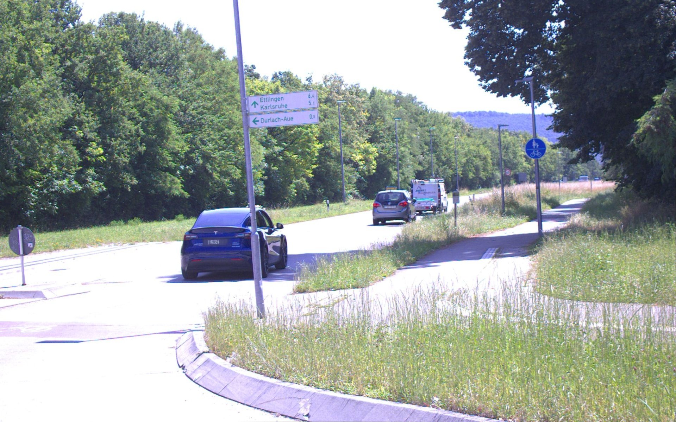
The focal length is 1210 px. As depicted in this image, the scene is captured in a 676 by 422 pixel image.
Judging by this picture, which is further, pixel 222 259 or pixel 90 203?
pixel 90 203

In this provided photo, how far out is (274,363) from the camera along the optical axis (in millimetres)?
9541

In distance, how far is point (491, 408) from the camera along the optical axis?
727cm

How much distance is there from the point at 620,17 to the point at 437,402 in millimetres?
29639

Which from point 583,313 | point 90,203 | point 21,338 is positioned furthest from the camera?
point 90,203

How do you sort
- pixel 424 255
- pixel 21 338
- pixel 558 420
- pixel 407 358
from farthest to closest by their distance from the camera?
pixel 424 255, pixel 21 338, pixel 407 358, pixel 558 420

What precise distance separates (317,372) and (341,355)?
256 mm

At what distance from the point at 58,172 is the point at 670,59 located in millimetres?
40041

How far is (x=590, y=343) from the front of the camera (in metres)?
8.02

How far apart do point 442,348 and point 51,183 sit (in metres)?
59.5

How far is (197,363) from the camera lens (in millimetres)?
11867

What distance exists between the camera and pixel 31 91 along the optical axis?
56.4 metres

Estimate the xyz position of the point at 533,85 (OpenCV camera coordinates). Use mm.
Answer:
(6206, -3786, 37803)

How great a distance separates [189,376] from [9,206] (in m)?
50.6

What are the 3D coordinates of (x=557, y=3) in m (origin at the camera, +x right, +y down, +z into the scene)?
(6.96, -6.35, 37.88)

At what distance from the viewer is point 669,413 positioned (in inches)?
249

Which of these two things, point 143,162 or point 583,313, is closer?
point 583,313

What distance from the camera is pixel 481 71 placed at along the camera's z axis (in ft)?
125

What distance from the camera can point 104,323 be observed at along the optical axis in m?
17.3

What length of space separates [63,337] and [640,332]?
8970mm

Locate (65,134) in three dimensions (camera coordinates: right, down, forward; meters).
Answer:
(-13.54, -3.58, 60.36)

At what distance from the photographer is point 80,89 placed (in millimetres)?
73013
